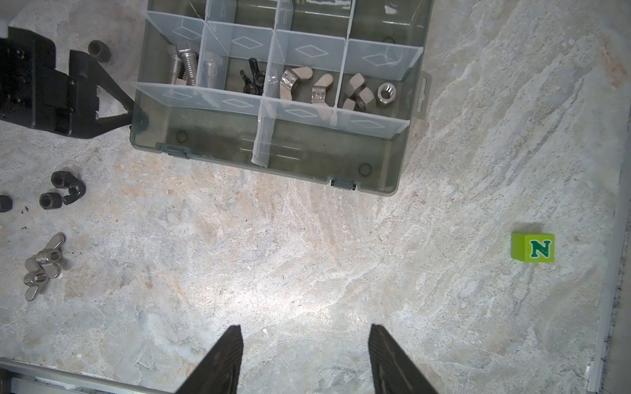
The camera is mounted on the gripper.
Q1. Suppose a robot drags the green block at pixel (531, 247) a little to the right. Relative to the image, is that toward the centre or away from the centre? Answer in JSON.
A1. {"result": "away from the centre"}

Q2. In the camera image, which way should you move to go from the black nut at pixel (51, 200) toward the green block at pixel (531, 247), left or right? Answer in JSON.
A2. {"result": "right"}

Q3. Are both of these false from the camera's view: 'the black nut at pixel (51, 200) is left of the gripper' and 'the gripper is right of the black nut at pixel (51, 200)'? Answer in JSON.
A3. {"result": "no"}

